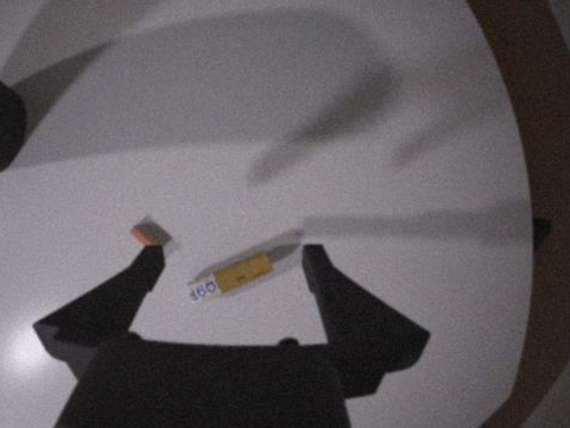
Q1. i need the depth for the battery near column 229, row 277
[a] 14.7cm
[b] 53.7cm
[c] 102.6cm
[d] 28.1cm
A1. [a] 14.7cm

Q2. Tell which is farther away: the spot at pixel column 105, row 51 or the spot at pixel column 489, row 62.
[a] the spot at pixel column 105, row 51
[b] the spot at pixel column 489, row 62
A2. [b] the spot at pixel column 489, row 62

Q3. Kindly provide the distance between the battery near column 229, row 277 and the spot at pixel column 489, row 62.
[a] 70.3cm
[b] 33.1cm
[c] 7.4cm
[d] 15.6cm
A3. [b] 33.1cm

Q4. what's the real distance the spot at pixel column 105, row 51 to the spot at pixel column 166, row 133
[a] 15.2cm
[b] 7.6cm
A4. [b] 7.6cm

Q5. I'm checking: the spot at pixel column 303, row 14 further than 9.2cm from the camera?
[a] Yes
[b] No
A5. [a] Yes

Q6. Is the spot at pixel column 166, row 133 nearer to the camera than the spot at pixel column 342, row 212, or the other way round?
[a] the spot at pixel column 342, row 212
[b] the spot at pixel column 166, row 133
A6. [b] the spot at pixel column 166, row 133

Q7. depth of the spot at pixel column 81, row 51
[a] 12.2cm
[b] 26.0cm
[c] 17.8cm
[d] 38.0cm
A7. [a] 12.2cm

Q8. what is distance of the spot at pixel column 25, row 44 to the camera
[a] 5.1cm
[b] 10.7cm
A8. [b] 10.7cm

